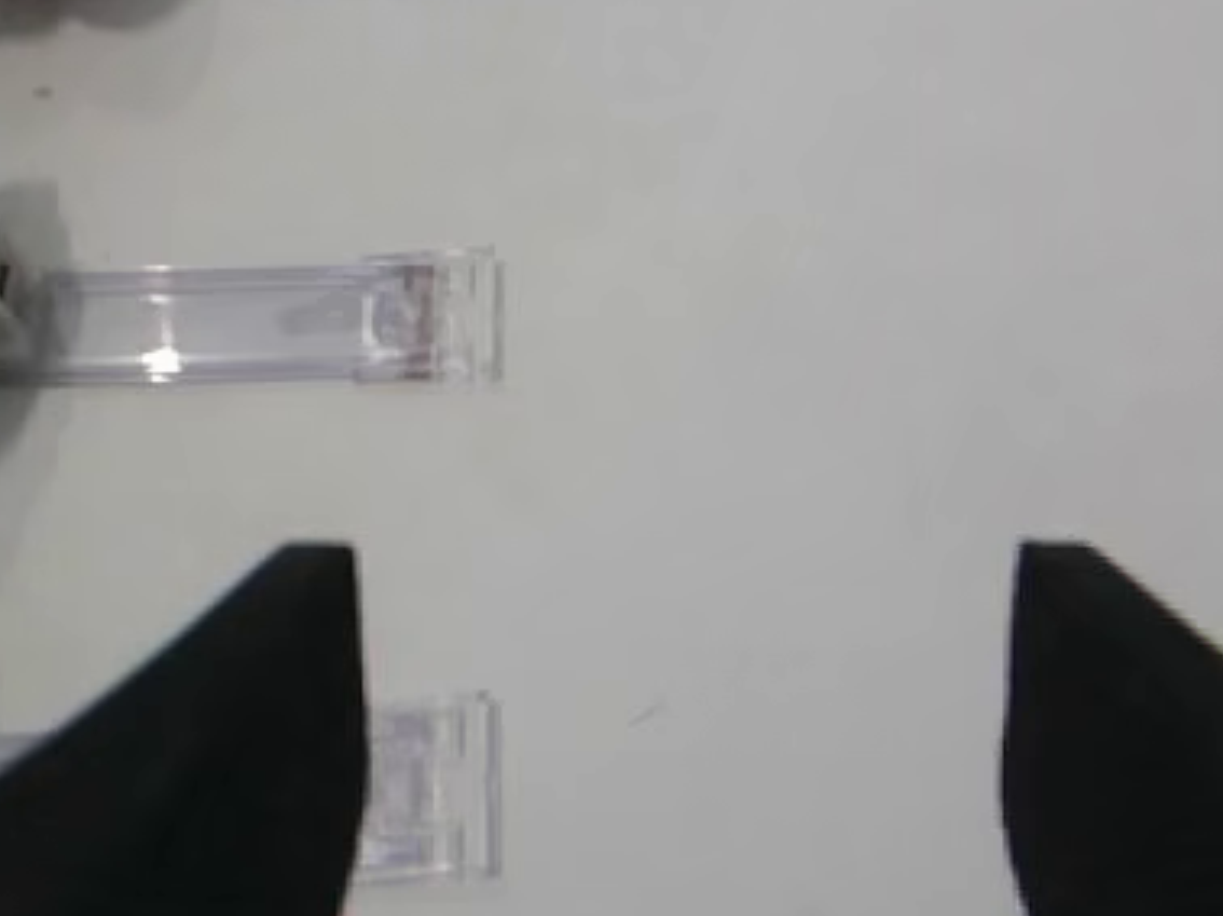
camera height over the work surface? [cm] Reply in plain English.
The camera is at 35.5 centimeters.
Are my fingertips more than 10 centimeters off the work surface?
yes
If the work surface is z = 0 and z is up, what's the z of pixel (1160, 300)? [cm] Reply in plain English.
Its height is 0.0 centimeters.
